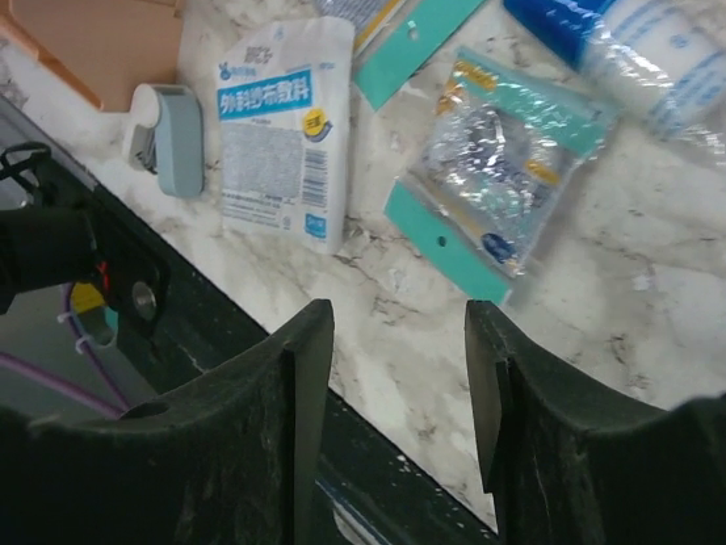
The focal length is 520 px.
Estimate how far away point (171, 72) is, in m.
0.324
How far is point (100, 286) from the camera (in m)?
0.419
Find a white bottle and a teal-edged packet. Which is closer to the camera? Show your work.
White bottle: pixel (584, 5), depth ~ 15.9 cm
Teal-edged packet: pixel (477, 200), depth ~ 21.1 cm
Comparison: 15.9 < 21.1
Closer to the camera: white bottle
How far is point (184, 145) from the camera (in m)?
0.312
